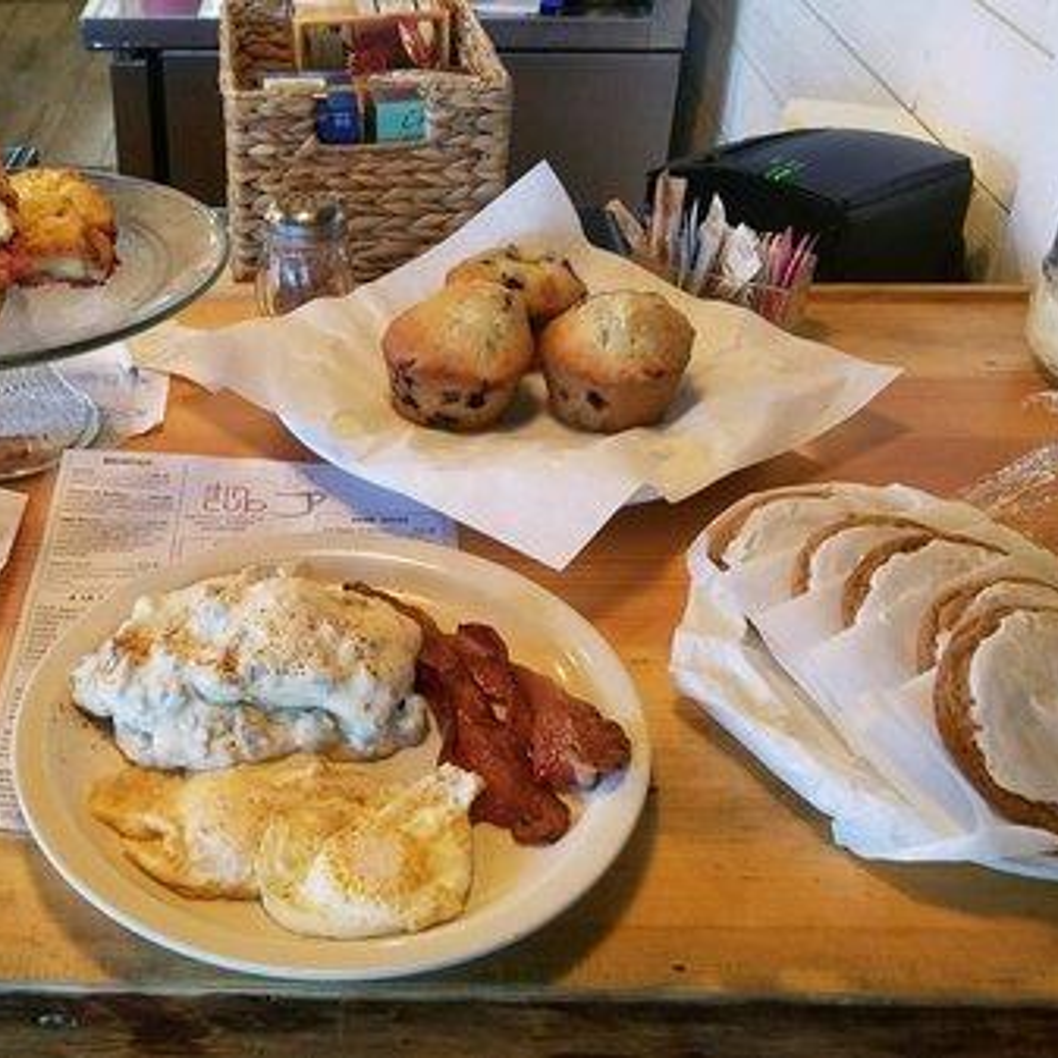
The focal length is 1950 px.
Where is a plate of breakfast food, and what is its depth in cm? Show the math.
Location: (331, 755)
Opposite edges: (17, 755), (645, 761)
Apparent span = √((645 − 17)² + (761 − 755)²) = 628 px
Physical span ≈ 25.9 cm
Distance = focal length × physical span / apparent span = 1950 × 25.9 / 628 = 80.4 cm
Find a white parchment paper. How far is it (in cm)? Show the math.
Location: (529, 444)
Opposite edges: (139, 356), (868, 400)
Apparent span = √((868 − 139)² + (400 − 356)²) = 730 px
Physical span ≈ 37.3 cm
Distance = focal length × physical span / apparent span = 1950 × 37.3 / 730 = 99.6 cm
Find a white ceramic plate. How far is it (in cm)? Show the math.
Location: (494, 855)
Opposite edges: (23, 798), (645, 742)
Apparent span = √((645 − 23)² + (798 − 742)²) = 625 px
Physical span ≈ 24.8 cm
Distance = focal length × physical span / apparent span = 1950 × 24.8 / 625 = 77.4 cm
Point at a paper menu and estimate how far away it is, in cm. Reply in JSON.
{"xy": [155, 535], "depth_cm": 96.7}
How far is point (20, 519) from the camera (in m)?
0.973
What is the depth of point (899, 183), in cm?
117.2
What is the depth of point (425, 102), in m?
1.172
